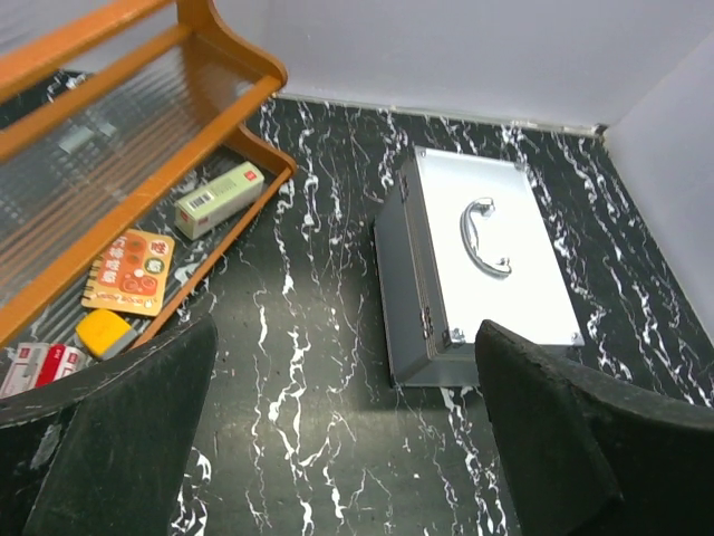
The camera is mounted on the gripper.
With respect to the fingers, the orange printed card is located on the left.
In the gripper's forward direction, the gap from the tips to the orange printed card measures 24 cm.
